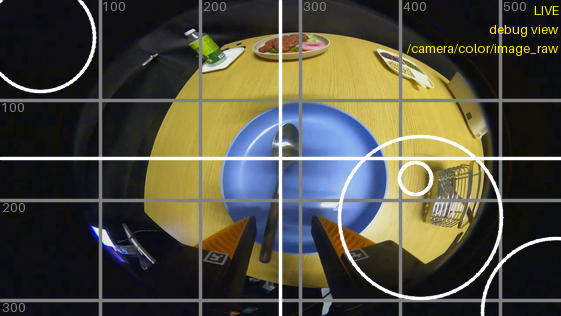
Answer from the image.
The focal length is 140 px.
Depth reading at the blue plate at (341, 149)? 17.4cm
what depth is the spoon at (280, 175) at 17.5cm
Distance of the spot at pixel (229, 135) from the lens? 22.3cm
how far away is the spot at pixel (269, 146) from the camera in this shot 19.3cm
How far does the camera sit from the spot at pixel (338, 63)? 22.0cm
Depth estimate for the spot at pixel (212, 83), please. 27.8cm
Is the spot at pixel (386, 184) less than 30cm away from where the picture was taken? Yep
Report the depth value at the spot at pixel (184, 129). 25.6cm
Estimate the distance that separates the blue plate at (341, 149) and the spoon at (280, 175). 8.7cm
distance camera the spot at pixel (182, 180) 22.6cm
